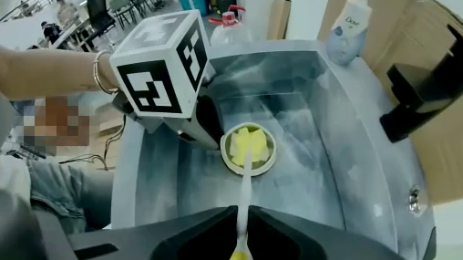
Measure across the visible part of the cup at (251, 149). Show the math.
True size ≈ 9.5 cm
Endpoints: (220, 149), (276, 149)
Size in the image = 276 − 220 = 56 px
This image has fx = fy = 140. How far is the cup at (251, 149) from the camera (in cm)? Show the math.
Depth = focal length × true size / size in the image = 140 × 9.5 / 56 = 23.8 cm
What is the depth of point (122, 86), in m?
0.096
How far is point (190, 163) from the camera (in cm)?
28.6
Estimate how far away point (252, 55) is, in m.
0.253
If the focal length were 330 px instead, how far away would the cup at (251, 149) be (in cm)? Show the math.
Depth = focal length × true size / size in the image = 330 × 9.5 / 56 = 56.0 cm
